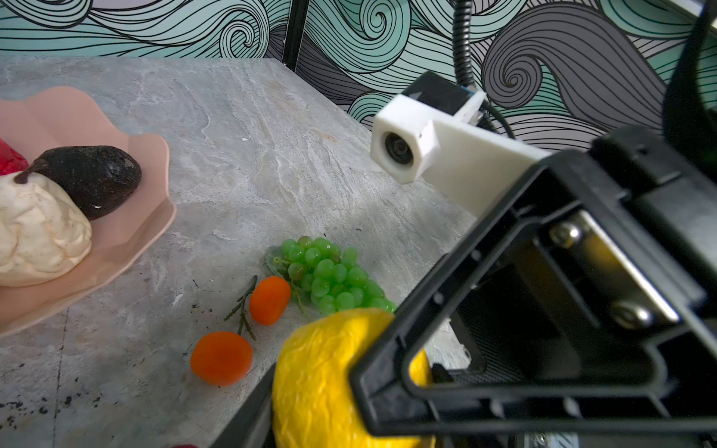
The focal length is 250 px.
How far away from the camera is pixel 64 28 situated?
1.252ft

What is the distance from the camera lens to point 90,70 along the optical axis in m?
0.38

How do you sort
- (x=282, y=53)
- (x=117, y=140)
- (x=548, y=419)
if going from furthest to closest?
(x=282, y=53) → (x=117, y=140) → (x=548, y=419)

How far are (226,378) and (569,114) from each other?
67.6 centimetres

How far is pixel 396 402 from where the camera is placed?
0.06m

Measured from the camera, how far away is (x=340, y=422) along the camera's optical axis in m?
0.06

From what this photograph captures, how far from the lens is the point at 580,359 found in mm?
68

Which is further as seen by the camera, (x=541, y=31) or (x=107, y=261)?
(x=541, y=31)

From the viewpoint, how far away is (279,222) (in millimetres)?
337

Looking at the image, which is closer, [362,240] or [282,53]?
[362,240]

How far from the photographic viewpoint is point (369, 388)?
6.3cm

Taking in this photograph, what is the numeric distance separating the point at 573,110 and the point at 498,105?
0.428 feet

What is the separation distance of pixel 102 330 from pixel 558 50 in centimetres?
74.0

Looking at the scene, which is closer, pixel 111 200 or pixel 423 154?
pixel 423 154

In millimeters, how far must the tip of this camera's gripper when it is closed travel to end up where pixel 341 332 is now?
32

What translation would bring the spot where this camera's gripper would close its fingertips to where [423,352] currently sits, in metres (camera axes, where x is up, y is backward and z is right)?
(0.016, 0.017, 0.022)

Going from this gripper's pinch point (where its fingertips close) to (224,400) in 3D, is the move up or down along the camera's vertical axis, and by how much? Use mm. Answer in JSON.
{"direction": "down", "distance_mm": 77}

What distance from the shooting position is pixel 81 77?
36.2 centimetres

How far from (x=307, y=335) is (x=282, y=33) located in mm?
823

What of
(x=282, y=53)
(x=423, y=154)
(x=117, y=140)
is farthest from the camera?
(x=282, y=53)

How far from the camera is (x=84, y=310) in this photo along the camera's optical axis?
20.3cm

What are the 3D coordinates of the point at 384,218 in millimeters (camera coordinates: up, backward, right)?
(19, -431, 52)

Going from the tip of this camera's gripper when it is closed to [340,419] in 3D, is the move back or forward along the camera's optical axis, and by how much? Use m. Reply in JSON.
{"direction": "back", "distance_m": 0.032}

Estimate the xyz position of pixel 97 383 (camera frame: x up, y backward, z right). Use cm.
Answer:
(-10.3, -18.0, -18.4)

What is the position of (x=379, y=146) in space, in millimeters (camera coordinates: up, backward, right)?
(43, -138, 14)

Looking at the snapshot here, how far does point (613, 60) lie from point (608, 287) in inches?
23.90

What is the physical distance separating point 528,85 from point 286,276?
0.58 metres
